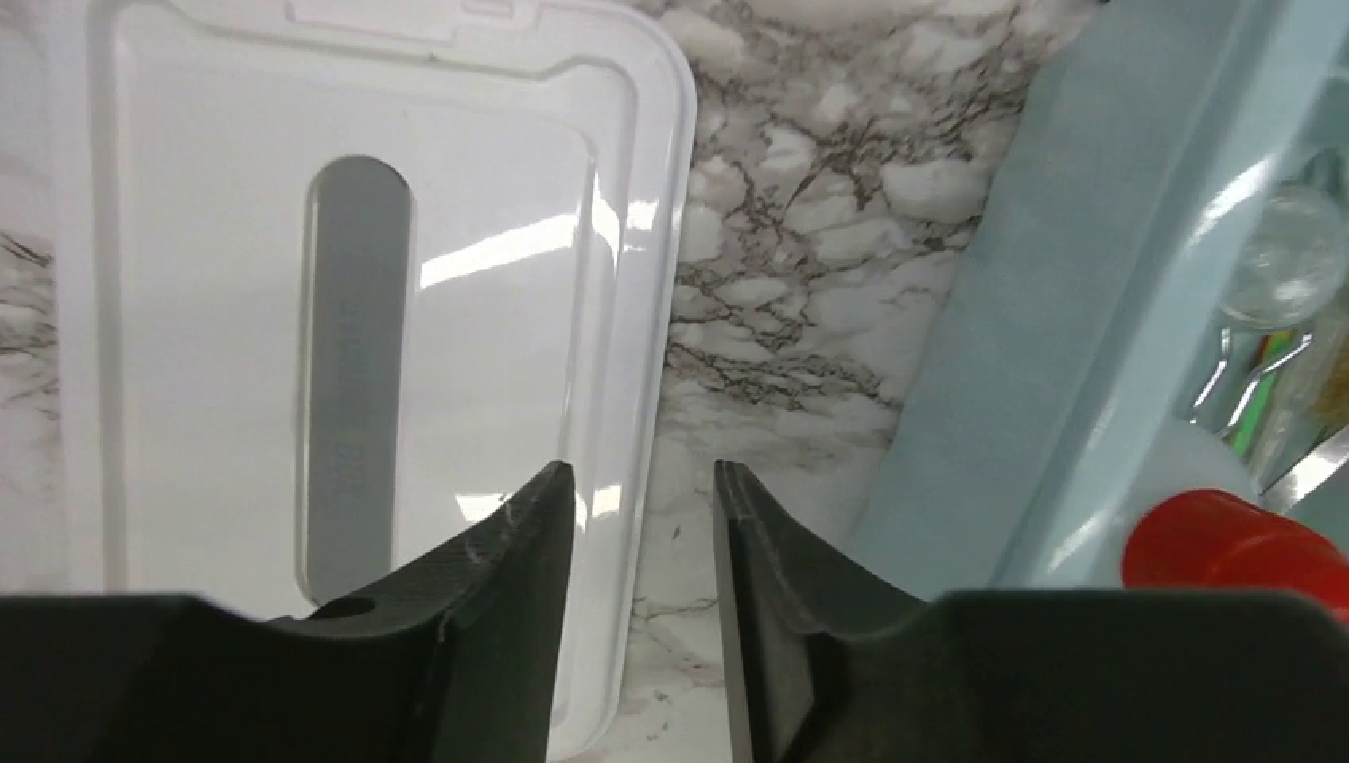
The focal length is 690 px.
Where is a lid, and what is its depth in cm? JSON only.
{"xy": [373, 178], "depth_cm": 24.6}
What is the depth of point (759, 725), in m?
0.083
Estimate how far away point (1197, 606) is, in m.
0.034
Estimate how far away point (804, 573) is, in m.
0.086
